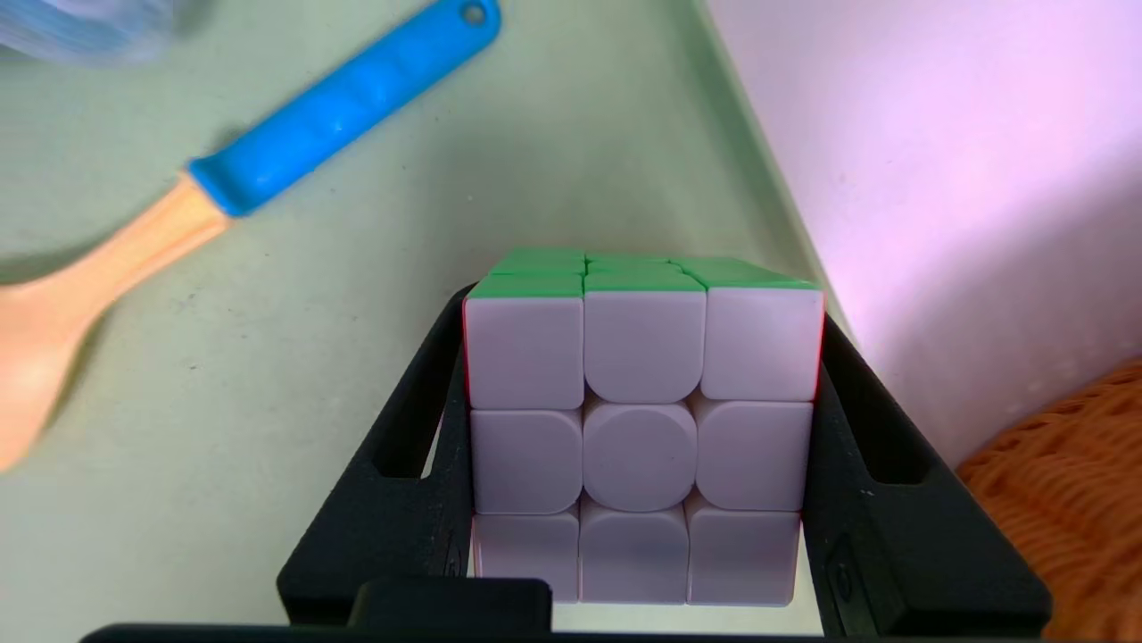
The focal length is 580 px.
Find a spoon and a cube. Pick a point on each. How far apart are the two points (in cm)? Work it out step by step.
Spoon: at (268, 152), depth ≈ 13.0 cm
Cube: at (639, 420), depth ≈ 10.1 cm
Gap across the image ≈ 9.8 cm
Depth gap = 13.0 - 10.1 = 2.9 cm
Total distance = √(gap across the image² + depth gap²) = √(9.8² + 2.9²) = 10.2 cm
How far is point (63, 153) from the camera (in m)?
0.129
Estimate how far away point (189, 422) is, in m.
0.146
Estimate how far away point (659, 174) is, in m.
0.154
